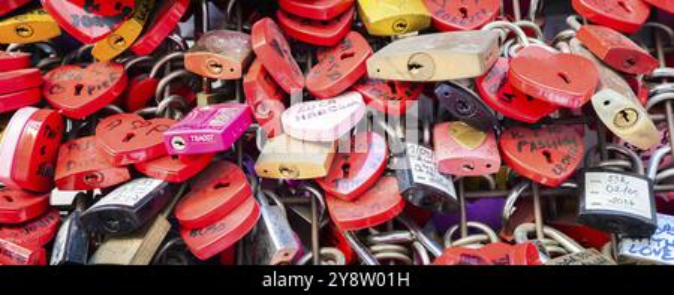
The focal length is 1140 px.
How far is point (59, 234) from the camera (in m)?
0.546
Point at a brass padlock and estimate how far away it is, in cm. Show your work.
Location: (436, 57)
Edge pixels: (367, 66), (498, 48)
Size in pixels = sqrt((498 - 367)^2 + (66 - 48)^2) = 132 px
Actual size ≈ 6.0 cm
Distance from the camera = focal length * actual size / size in pixels = 1140 * 6.0 / 132 = 51.8 cm
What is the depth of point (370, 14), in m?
0.563
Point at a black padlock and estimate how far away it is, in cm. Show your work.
Location: (128, 207)
Edge pixels: (84, 226), (174, 186)
Size in pixels = sqrt((174 - 84)^2 + (226 - 186)^2) = 98 px
Actual size ≈ 4.6 cm
Distance from the camera = focal length * actual size / size in pixels = 1140 * 4.6 / 98 = 53.5 cm
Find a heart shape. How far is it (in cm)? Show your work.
Location: (553, 77)
Edge pixels: (509, 66), (596, 86)
Size in pixels = sqrt((596 - 509)^2 + (86 - 66)^2) = 89 px
Actual size ≈ 4.0 cm
Distance from the camera = focal length * actual size / size in pixels = 1140 * 4.0 / 89 = 51.2 cm
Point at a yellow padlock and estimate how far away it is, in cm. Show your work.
Location: (294, 159)
Edge pixels: (255, 163), (333, 156)
Size in pixels = sqrt((333 - 255)^2 + (163 - 156)^2) = 78 px
Actual size ≈ 3.6 cm
Distance from the camera = focal length * actual size / size in pixels = 1140 * 3.6 / 78 = 52.6 cm
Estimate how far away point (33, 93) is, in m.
0.568
